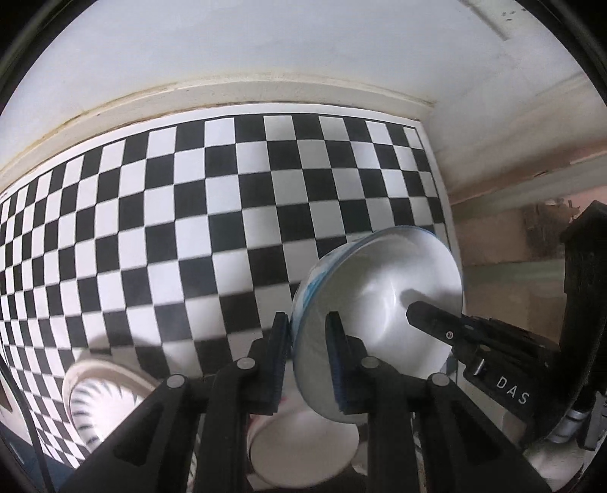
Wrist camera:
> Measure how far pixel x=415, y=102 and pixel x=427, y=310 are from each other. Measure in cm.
~35.3 centimetres.
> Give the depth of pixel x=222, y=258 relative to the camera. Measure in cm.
~23.4 centimetres.
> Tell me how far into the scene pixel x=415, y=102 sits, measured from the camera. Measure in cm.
~29.5 centimetres.
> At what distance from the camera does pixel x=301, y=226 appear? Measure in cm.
~26.0 centimetres.
